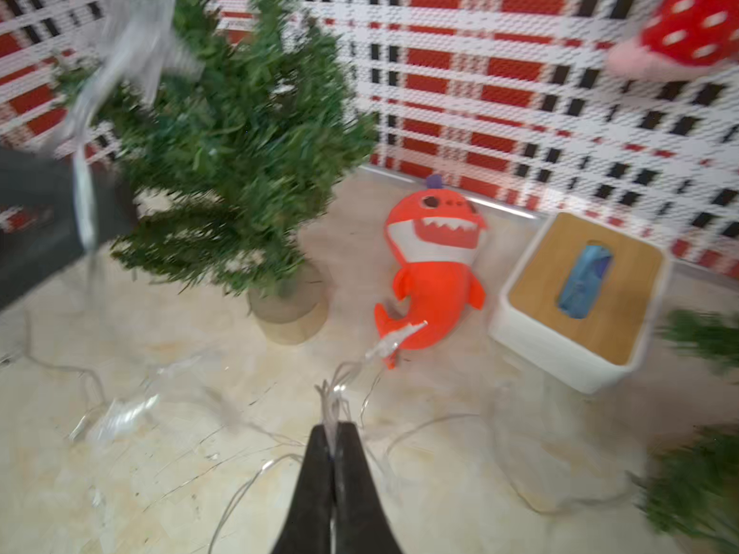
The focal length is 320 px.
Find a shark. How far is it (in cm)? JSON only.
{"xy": [435, 283], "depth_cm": 36.0}
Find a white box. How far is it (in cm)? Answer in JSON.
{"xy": [546, 354], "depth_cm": 33.5}
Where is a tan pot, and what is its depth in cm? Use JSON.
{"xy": [290, 311], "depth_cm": 37.0}
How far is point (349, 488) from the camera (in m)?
0.07
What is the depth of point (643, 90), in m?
0.37
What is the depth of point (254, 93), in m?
0.21
